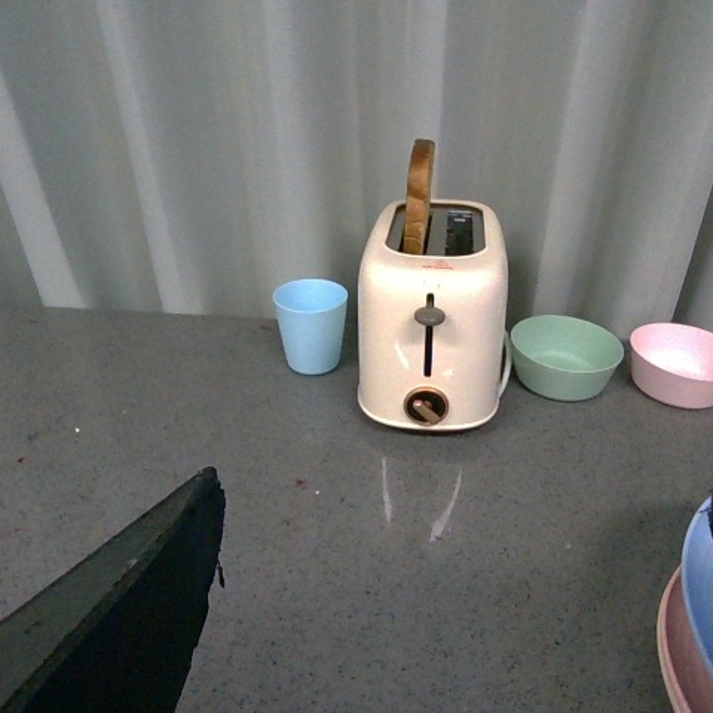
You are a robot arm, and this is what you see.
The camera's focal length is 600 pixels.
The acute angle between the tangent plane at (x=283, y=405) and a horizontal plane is 0 deg.
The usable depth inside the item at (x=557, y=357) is 37 millimeters.
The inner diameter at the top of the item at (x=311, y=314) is 71 millimeters.
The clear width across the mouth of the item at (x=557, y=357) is 113 millimeters.
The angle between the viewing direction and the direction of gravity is 59 deg.
